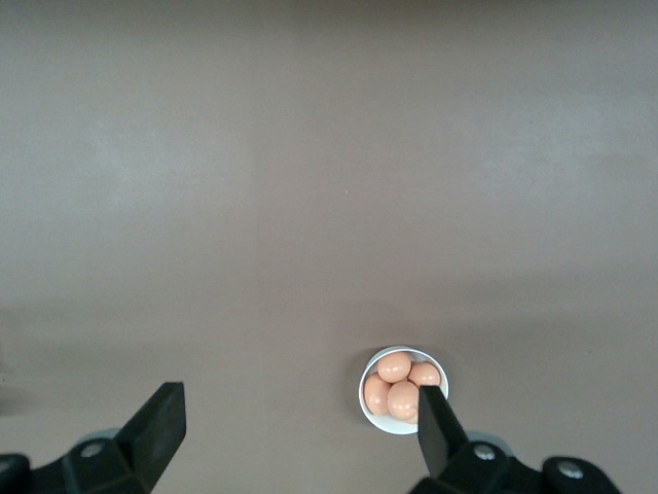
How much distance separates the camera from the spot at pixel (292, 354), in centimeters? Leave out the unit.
56.0
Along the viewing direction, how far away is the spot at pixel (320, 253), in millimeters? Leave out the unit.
546
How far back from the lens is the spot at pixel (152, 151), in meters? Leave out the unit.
0.529
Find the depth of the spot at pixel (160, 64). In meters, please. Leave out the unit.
0.519
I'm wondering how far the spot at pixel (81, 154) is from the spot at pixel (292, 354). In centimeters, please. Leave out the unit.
39.3
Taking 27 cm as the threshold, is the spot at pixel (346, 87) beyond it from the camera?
yes
